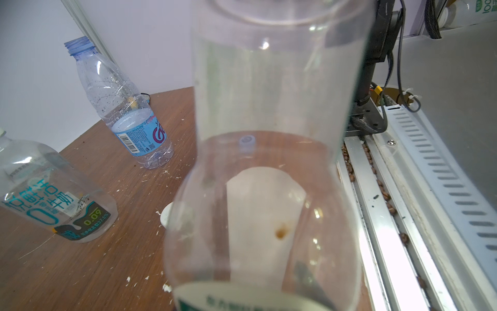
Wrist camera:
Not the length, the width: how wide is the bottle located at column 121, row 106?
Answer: 0.067 m
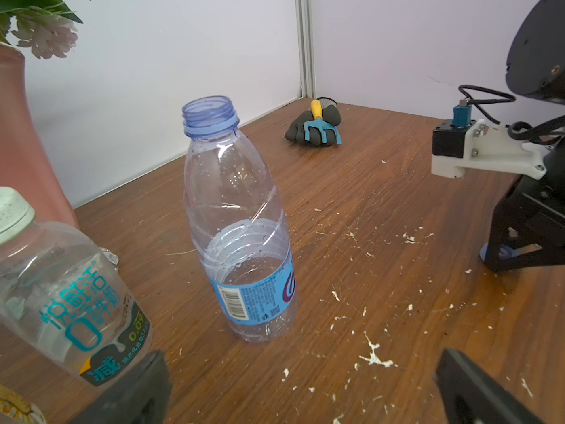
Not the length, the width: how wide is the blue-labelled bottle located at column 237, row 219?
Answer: 0.063 m
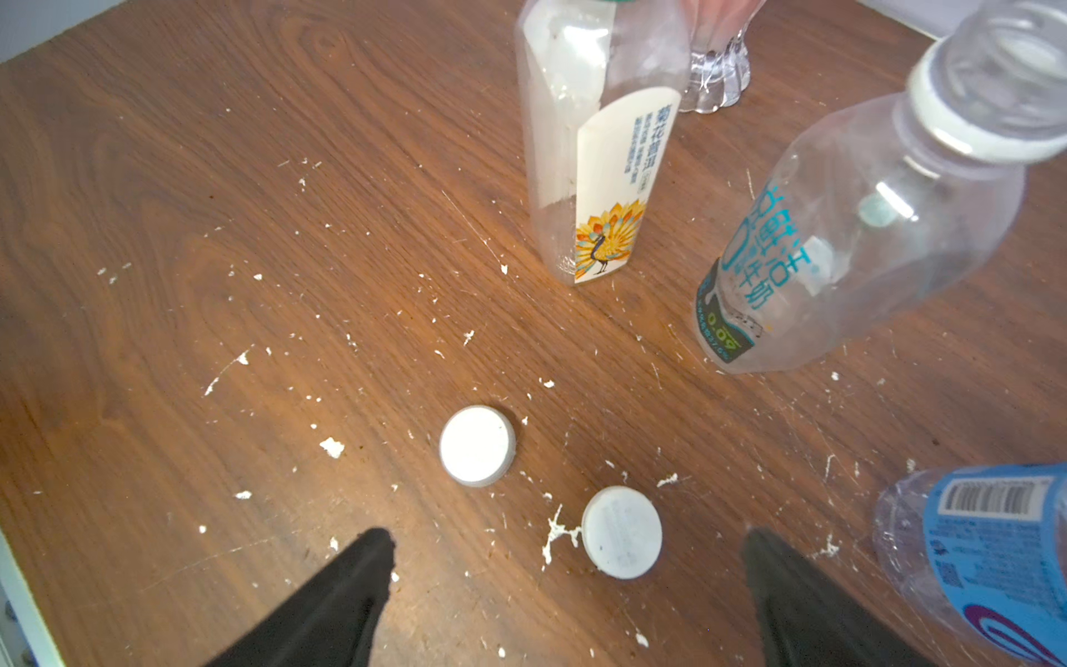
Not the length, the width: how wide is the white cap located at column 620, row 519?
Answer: 0.041 m
